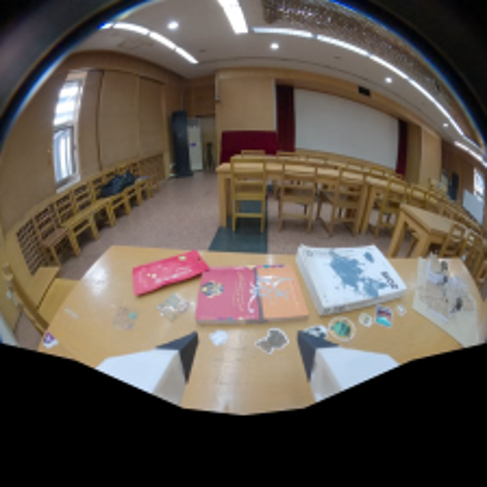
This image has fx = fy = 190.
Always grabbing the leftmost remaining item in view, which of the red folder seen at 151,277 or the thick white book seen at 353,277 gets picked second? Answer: the thick white book
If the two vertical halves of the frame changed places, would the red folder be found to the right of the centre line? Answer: yes
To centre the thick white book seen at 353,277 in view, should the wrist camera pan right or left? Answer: right
